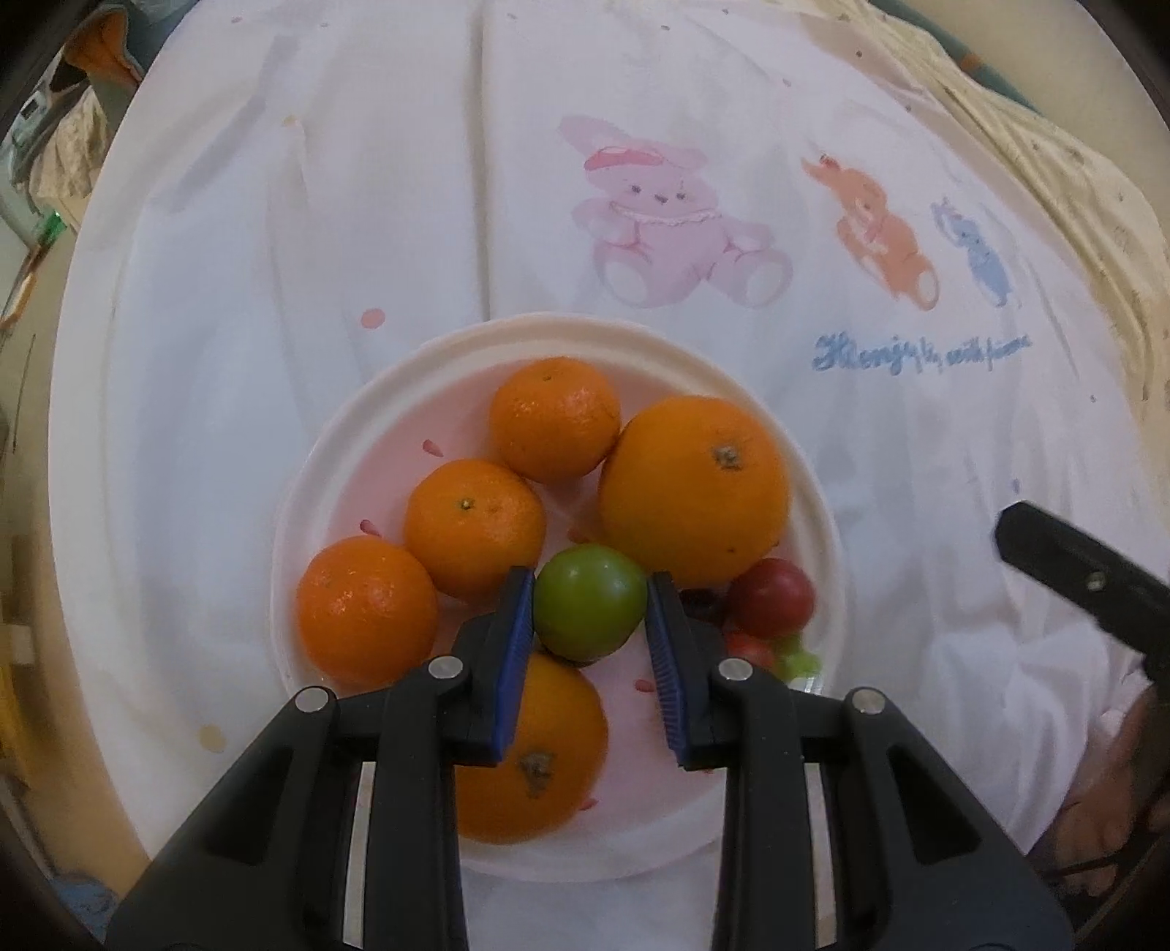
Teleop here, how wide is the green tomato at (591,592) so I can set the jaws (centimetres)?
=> About 2.9 centimetres
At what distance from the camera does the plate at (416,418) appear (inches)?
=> About 5.7 inches
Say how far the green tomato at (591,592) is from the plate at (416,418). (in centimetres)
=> About 8.4 centimetres
